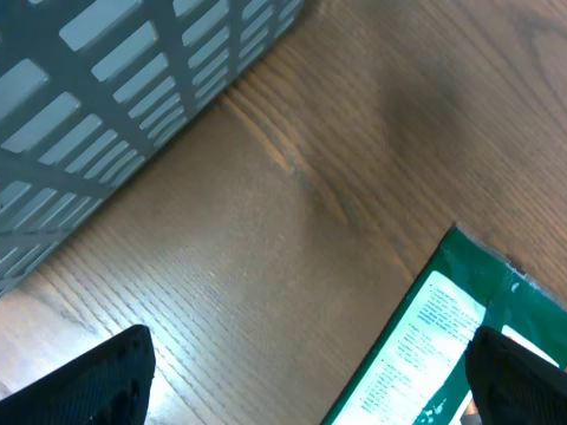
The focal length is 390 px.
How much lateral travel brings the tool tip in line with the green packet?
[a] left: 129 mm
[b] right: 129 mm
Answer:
b
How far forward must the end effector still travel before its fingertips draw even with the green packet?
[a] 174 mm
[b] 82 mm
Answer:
a
